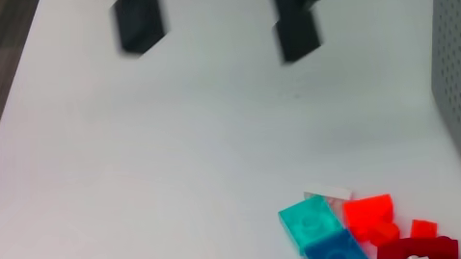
(1) The green block at (x=309, y=220) narrower than 0.07 m? Yes or no?
Solution: Yes.
(2) the move from the green block at (x=309, y=220) to the small pale block at (x=335, y=195) in camera left/right, up/down, forward/back? Give it in meters. No need to be exact. Positive means right and up and forward.
Solution: [0.02, 0.01, 0.02]
